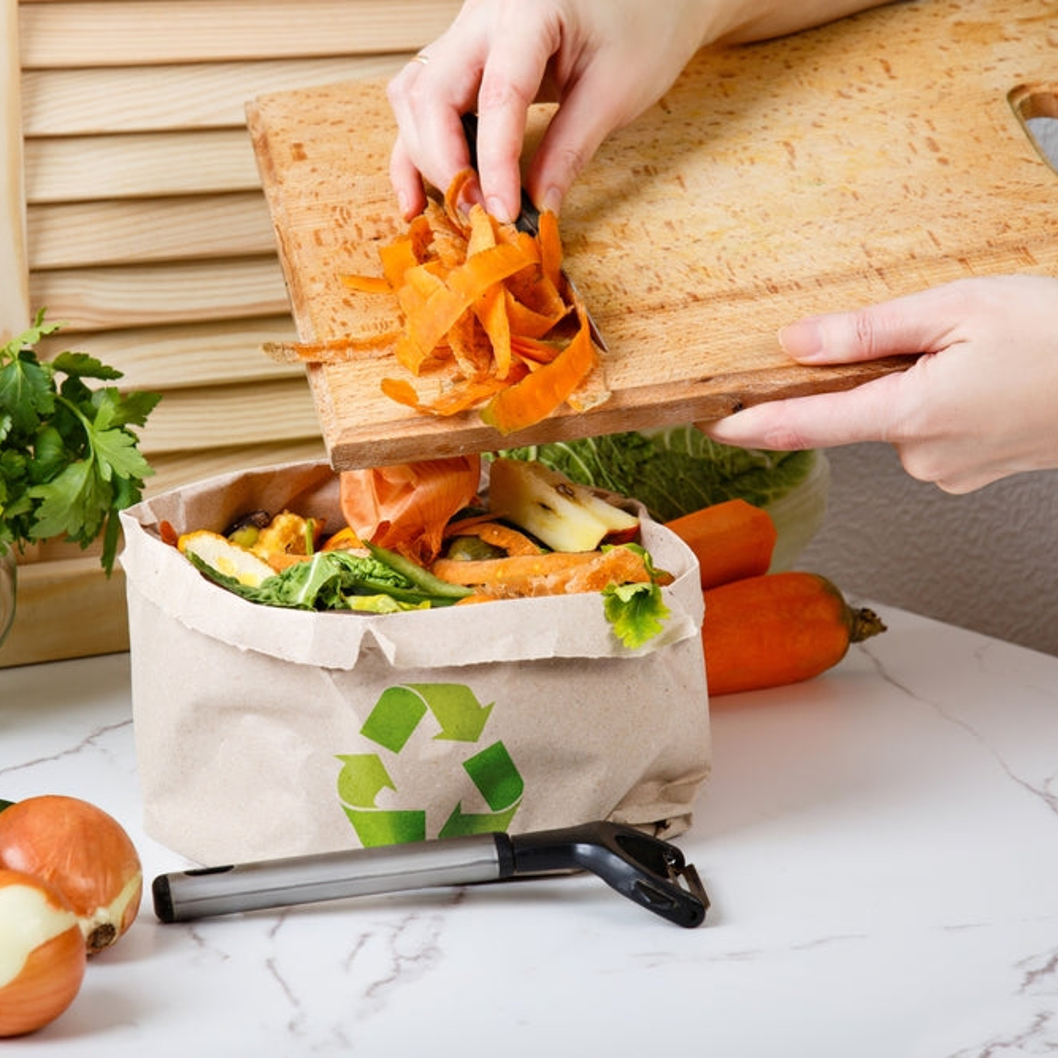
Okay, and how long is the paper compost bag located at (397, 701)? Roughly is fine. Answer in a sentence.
It comes to about 8 inches.

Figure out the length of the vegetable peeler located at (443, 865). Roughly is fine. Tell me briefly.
7 inches end to end.

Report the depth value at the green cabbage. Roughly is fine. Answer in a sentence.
That's 46 inches.

